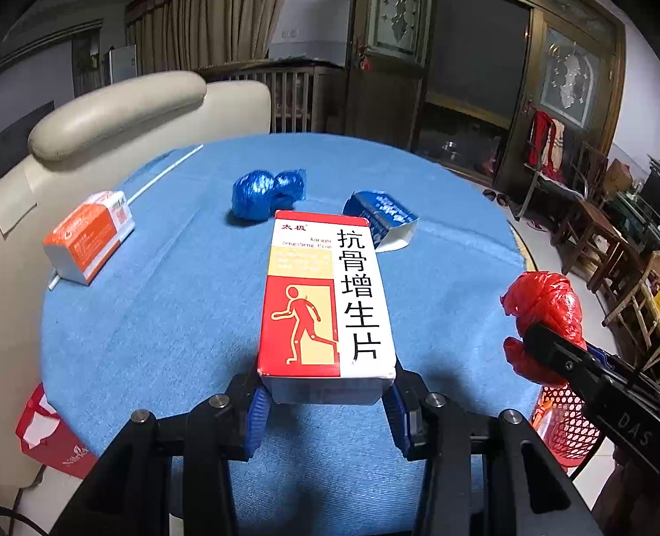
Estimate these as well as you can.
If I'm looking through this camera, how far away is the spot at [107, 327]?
Seen from the camera, the spot at [107, 327] lies at a depth of 21.3 centimetres.
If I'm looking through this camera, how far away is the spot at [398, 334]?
Seen from the camera, the spot at [398, 334] lies at a depth of 24.8 centimetres.
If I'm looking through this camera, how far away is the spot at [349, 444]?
Seen from the camera, the spot at [349, 444] lies at a depth of 16.7 centimetres.
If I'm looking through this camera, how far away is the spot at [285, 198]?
Seen from the camera, the spot at [285, 198] lies at a depth of 36.6 centimetres.
